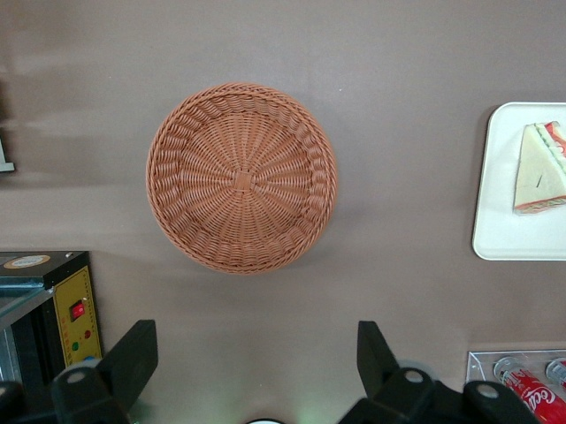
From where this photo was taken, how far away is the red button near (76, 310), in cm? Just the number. 55.9
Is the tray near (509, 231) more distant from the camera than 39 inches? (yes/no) no
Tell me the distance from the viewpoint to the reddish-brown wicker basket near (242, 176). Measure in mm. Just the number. 563
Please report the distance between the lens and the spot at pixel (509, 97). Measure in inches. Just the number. 21.5
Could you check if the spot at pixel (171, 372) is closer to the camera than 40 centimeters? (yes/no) no
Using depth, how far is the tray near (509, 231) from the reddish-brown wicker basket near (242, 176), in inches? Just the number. 18.5
